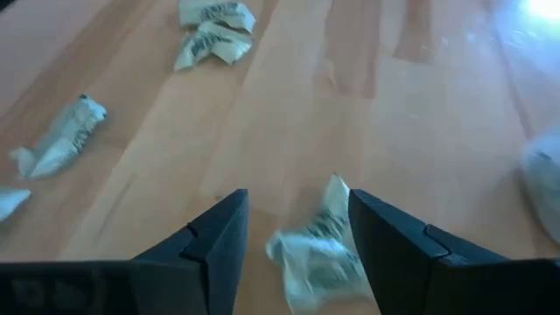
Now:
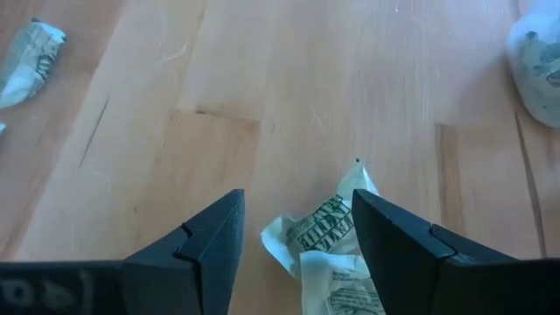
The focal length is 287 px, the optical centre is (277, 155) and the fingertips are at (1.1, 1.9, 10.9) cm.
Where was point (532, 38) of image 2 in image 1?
[548, 161]
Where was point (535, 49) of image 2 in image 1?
[553, 173]
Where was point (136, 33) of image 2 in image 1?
[171, 115]
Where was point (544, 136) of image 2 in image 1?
out of view
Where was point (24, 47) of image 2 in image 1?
[68, 122]
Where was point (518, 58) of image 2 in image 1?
[535, 179]
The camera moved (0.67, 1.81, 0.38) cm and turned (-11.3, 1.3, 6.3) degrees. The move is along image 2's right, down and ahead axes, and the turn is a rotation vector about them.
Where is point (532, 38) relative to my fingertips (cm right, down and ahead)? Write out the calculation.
Same point in image 1: (548, 161)
Lens distortion: small
With the camera's turn undone = (548, 161) rotated by (11.3, -1.3, -6.3) degrees = (539, 75)
Parallax in y = 75 - 38 = 37 px
Pixels from centre = 75 - 155 = -80 px
Depth = (focal length * move down - pixels from centre * move ahead) / parallax = (287 * 1.81 - (-80) * 0.38) / 37 = (519.47 - (-30.4)) / 37 = 549.87 / 37 = 14.9 cm
Right of the camera ~ 13.4 cm
Down from the camera ~ -6.1 cm
From the fingertips = (right, down, depth) - fingertips = (13.4, -6.1, 14.9) - (1.1, 1.9, 10.9) = (12.3, -8.0, 4.0) cm
Between the fingers? no
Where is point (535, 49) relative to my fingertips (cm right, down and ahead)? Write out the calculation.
Same point in image 1: (553, 173)
Lens distortion: small
With the camera's turn undone = (553, 173) rotated by (11.3, -1.3, -6.3) degrees = (543, 86)
Parallax in y = 86 - 49 = 37 px
Pixels from centre = 86 - 155 = -69 px
Depth = (focal length * move down - pixels from centre * move ahead) / parallax = (287 * 1.81 - (-69) * 0.38) / 37 = (519.47 - (-26.22)) / 37 = 545.69 / 37 = 14.7 cm
Right of the camera ~ 13.4 cm
Down from the camera ~ -5.5 cm
From the fingertips = (right, down, depth) - fingertips = (13.4, -5.5, 14.7) - (1.1, 1.9, 10.9) = (12.3, -7.4, 3.8) cm
Between the fingers? no
